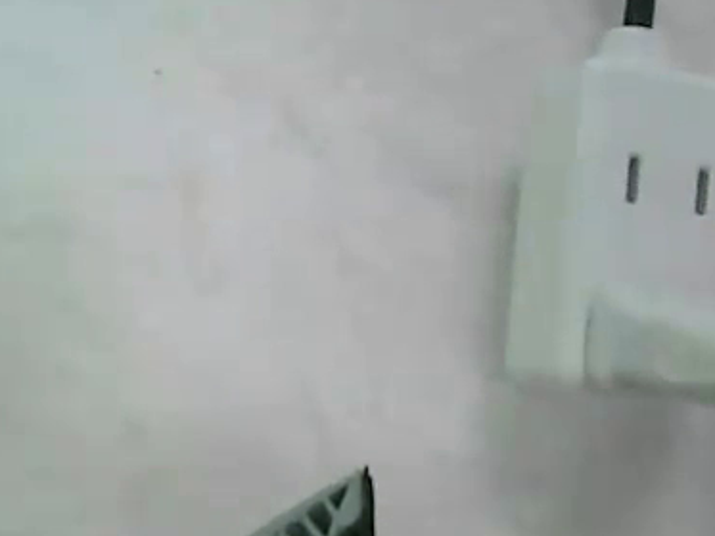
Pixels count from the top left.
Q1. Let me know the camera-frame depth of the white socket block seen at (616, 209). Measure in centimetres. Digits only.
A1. 14

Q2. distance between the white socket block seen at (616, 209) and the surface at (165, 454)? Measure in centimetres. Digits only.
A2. 9

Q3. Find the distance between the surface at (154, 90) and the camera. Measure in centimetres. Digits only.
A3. 17

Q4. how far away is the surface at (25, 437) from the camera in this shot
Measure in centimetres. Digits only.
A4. 17

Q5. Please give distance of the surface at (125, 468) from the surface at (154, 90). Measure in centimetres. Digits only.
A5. 7

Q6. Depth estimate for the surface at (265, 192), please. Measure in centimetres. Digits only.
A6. 16

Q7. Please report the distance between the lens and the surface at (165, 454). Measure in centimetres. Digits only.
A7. 16

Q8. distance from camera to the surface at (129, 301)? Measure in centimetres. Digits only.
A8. 17

